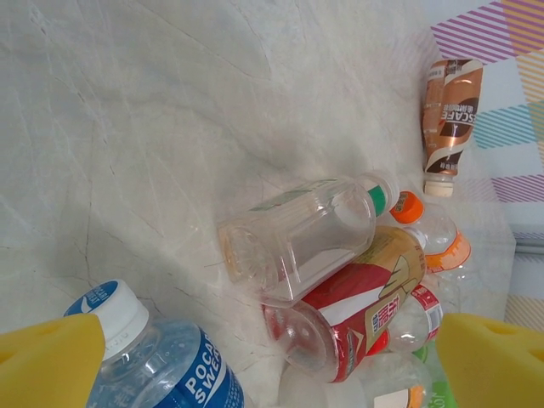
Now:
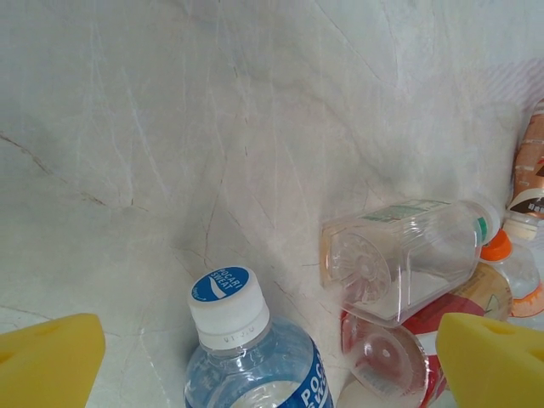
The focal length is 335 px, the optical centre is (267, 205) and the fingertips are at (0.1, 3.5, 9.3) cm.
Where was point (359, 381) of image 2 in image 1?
[290, 363]
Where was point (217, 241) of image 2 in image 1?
[99, 262]
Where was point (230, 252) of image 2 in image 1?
[117, 269]
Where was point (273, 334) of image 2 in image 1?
[155, 335]
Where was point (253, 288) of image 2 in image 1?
[121, 297]
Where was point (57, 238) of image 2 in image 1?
out of view
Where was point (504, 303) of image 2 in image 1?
[414, 260]
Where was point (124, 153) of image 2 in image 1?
out of view
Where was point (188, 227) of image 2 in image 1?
[61, 254]
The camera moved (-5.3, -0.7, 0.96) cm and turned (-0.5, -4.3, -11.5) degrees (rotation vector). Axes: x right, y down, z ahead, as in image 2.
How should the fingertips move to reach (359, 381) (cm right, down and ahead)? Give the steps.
Match in image 1: (290, 363)
Lens distortion: small
With the camera's turn undone = (290, 363) rotated by (0.5, 4.3, 11.5) degrees = (283, 364)
Parallax in x = 283 - 359 = -76 px
Pixels from centre = 283 - 267 = 16 px
Depth = (focal length · move right - pixels from centre · move ahead) / parallax = (335 · (-5.3) - 16 · 0.96) / (-76) = (-1775.5 - 15.36) / (-76) = -1790.86 / (-76) = 23.6 cm
Right of the camera ≈ 6.6 cm
Down from the camera ≈ 12.5 cm
Offset = (right, down, depth) - fingertips = (6.6, 12.5, 23.6) - (0.1, 3.5, 9.3) = (6.5, 9.0, 14.3) cm
Between the fingers? no
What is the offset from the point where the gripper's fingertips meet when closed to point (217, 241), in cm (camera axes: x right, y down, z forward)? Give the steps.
Match in image 1: (99, 262)
Lens distortion: small
With the camera's turn undone = (99, 262) rotated by (0.5, 4.3, 11.5) degrees = (122, 226)
Parallax in x = 122 - 217 = -95 px
Pixels from centre = 122 - 267 = -145 px
Depth = (focal length · move right - pixels from centre · move ahead) / parallax = (335 · (-5.3) - (-145) · 0.96) / (-95) = (-1775.5 - (-139.2)) / (-95) = -1636.3 / (-95) = 17.2 cm
Right of the camera = (x - centre x) · depth / focal length = (217 - 267) · 17.2 / 335 = -2.6 cm
Down from the camera = (y - centre y) · depth / focal length = (241 - 205) · 17.2 / 335 = 1.8 cm
Offset = (right, down, depth) - fingertips = (-2.6, 1.8, 17.2) - (0.1, 3.5, 9.3) = (-2.7, -1.7, 7.9) cm
Between the fingers? no
